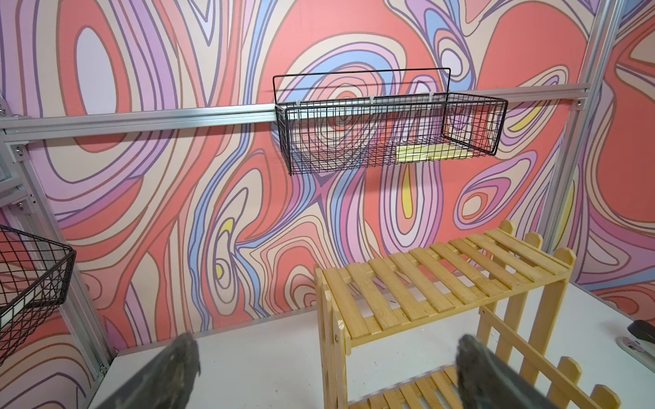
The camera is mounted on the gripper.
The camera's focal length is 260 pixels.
The camera sees the spot at pixel (x=116, y=374) at a depth of 52.2 centimeters.
The picture puts the spot at pixel (x=108, y=11) at a depth of 40.1 centimeters.
Of the spot at pixel (x=292, y=329) and the spot at pixel (x=156, y=55), the one nearer the lens is the spot at pixel (x=156, y=55).
Of the spot at pixel (x=367, y=394) and the spot at pixel (x=619, y=44), the one farther from the camera is the spot at pixel (x=619, y=44).
The estimated depth of the spot at pixel (x=616, y=317) from the camera is 60.4 centimeters.
The straight-line distance between the spot at pixel (x=156, y=55) and the spot at pixel (x=108, y=11) is 8.0 centimeters.
